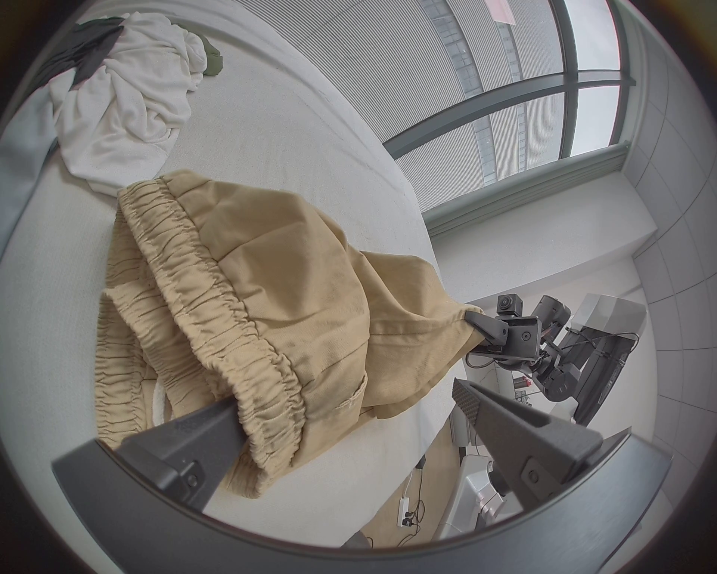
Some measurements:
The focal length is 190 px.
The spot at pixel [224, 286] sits 8.0 cm from the camera.
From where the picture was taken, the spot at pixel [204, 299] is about 7.2 cm away.
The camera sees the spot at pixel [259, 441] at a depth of 6.1 cm.
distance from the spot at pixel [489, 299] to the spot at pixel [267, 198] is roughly 220.9 cm
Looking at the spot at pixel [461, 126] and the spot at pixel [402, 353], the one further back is the spot at pixel [461, 126].
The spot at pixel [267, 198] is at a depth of 8.3 cm.
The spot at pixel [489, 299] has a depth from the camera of 176.9 cm.
